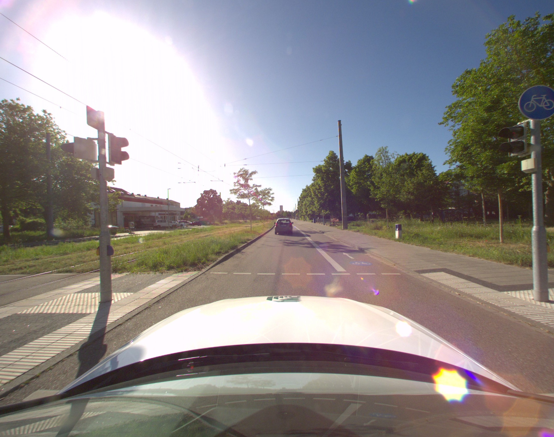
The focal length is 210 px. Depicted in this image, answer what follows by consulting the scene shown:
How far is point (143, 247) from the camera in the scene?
1139 cm

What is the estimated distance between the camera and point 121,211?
47352 millimetres

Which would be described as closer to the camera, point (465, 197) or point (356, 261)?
point (356, 261)

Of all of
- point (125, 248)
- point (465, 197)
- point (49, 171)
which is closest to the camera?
point (125, 248)

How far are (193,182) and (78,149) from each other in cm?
2002

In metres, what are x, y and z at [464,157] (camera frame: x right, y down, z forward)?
(7.90, -2.54, 8.93)

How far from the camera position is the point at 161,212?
57.4 m

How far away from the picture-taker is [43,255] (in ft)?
31.5

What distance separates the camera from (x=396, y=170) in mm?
36961

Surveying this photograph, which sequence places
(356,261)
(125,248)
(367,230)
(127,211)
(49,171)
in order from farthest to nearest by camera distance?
(127,211), (49,171), (367,230), (125,248), (356,261)

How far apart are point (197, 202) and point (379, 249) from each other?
72.2 meters

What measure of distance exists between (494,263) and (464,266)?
93 cm

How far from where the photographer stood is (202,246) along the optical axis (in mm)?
9607

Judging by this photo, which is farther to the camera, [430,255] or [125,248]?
[125,248]

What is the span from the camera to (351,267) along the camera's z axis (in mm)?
6528

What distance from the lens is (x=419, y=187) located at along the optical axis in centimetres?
2207

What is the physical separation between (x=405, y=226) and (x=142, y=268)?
18344 millimetres

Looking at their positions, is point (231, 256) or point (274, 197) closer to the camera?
point (231, 256)

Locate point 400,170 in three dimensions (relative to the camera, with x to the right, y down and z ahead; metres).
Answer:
(21.00, -8.08, 36.50)

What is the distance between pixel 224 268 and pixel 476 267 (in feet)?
23.5

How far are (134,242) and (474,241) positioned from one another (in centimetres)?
2028

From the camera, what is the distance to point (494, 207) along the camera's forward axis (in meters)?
29.3

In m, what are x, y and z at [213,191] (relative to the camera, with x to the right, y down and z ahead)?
(-24.54, -9.45, 75.37)
